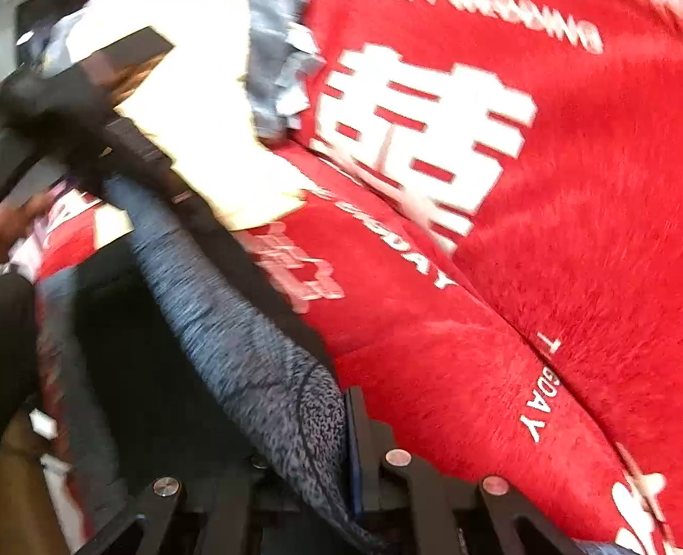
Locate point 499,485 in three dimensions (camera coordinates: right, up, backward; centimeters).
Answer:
(3.9, -4.8, -5.8)

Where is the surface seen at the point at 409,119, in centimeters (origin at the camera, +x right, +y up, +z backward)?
(10.2, 24.0, -43.4)

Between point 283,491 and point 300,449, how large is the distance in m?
0.013

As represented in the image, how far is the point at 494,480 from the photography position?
60 mm

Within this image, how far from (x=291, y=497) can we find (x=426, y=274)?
366 millimetres

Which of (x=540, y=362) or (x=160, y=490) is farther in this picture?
(x=540, y=362)

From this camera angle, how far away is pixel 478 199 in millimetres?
391

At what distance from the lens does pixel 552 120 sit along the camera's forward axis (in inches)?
12.00

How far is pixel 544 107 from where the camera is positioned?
1.003 ft

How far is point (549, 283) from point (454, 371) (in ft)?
0.538

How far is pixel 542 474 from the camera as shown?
0.217m

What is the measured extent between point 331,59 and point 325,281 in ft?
1.483

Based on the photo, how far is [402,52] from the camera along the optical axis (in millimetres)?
415

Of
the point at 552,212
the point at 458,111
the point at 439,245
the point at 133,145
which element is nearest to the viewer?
the point at 133,145

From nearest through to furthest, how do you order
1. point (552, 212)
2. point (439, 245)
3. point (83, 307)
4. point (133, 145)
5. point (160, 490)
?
1. point (160, 490)
2. point (133, 145)
3. point (83, 307)
4. point (552, 212)
5. point (439, 245)

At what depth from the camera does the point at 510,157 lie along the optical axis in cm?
35.5

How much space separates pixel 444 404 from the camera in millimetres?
263

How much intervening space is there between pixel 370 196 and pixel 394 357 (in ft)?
0.999

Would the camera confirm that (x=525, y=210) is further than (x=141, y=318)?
Yes

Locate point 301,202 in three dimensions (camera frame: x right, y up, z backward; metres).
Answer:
(-0.054, 0.105, -0.434)

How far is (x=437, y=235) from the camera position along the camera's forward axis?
45.5 centimetres

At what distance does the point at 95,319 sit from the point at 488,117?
1.599 feet
